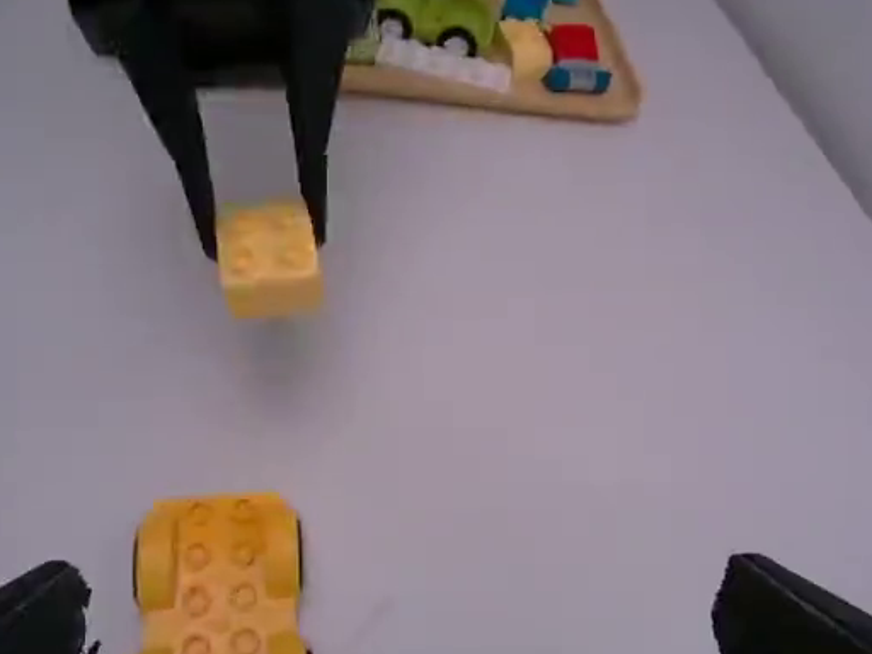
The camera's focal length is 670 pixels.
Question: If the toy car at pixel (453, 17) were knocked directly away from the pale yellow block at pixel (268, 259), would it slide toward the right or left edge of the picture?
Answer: Right

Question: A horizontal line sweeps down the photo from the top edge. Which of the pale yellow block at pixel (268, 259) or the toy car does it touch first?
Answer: The toy car

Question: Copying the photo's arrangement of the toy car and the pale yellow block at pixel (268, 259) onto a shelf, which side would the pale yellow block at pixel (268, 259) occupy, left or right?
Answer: Left

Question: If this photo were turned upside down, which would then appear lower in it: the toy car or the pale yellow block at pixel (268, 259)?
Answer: The toy car

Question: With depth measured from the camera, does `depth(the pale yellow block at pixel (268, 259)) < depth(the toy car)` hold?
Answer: Yes

